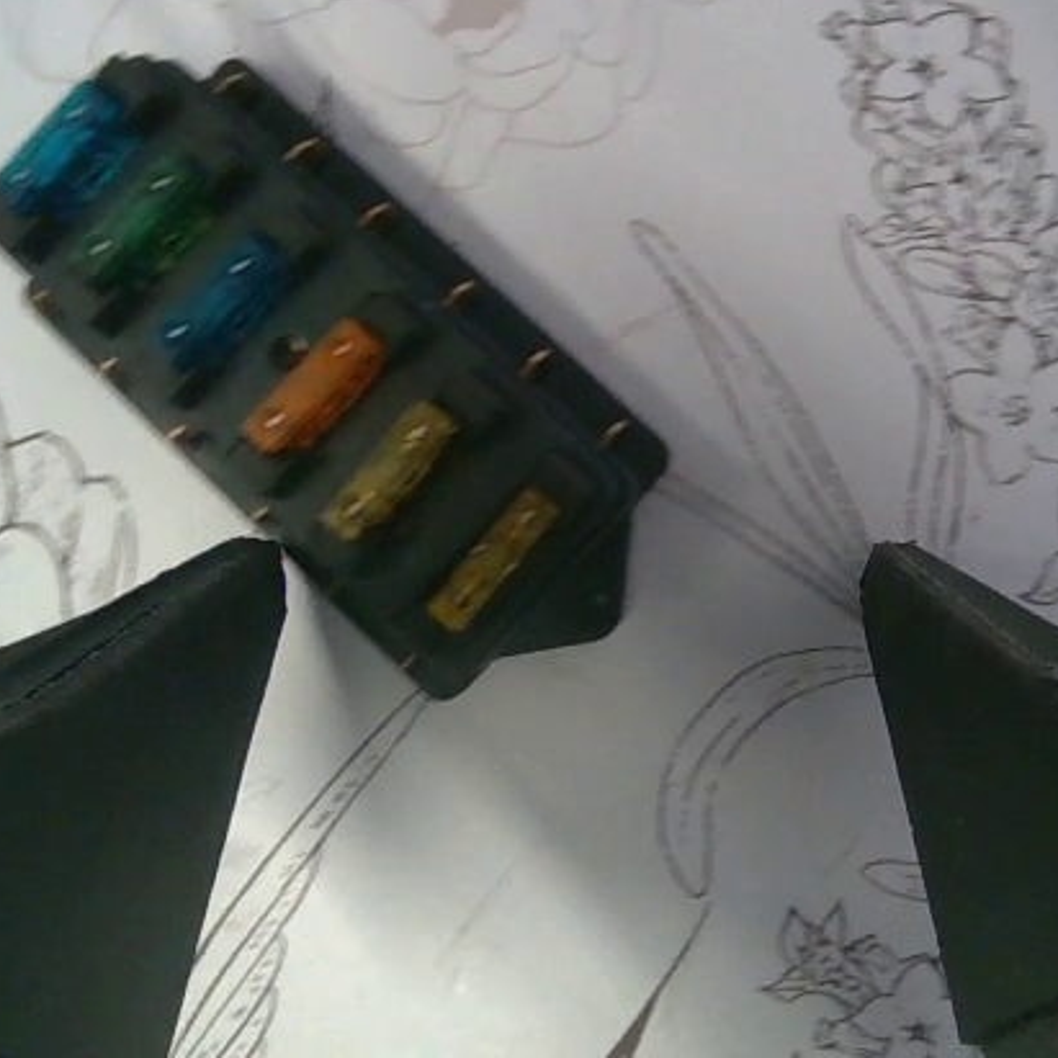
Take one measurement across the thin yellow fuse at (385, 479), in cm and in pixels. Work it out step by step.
True size ≈ 2.0 cm
Opposite edges: (338, 537), (441, 412)
Apparent size = sqrt((441 - 338)^2 + (537 - 412)^2) = 162 px
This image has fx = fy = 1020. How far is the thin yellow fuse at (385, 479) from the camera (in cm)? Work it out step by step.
Depth = focal length * true size / apparent size = 1020 * 2.0 / 162 = 12.6 cm
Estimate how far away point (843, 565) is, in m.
0.15
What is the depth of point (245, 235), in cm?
13.1
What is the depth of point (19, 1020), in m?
0.08
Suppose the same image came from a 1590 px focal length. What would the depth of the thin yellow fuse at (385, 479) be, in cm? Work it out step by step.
Depth = focal length * true size / apparent size = 1590 * 2.0 / 162 = 19.6 cm
